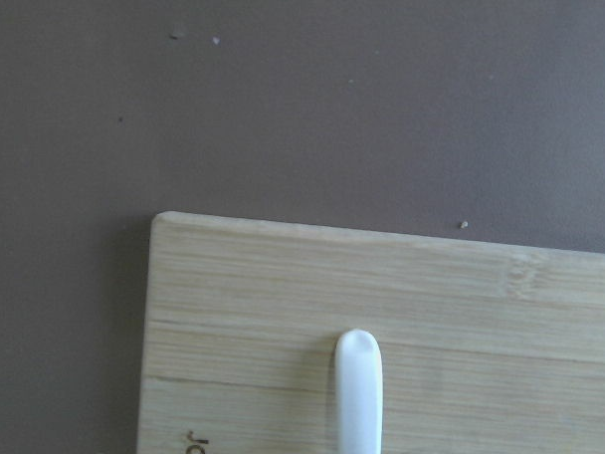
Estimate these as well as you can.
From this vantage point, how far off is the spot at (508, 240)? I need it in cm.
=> 19.4 cm
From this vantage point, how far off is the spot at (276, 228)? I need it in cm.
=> 17.7 cm
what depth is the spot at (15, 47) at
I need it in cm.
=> 18.3 cm
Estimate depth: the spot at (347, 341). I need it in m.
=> 0.173 m
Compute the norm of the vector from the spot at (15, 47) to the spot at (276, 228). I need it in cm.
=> 12.7 cm
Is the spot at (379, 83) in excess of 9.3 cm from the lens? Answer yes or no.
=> yes
